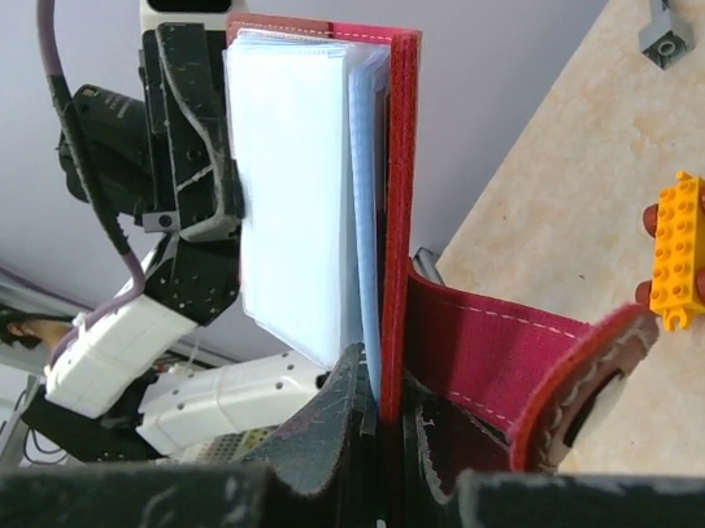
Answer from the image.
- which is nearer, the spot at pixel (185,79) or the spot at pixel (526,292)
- the spot at pixel (185,79)
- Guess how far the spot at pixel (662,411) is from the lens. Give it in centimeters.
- ~35.3cm
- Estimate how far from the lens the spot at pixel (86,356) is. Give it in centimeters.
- ~46.6cm
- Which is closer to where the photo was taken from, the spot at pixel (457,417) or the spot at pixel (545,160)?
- the spot at pixel (457,417)
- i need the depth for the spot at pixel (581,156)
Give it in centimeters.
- ~55.1cm
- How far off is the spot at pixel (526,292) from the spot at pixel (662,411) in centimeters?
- ~20.6cm
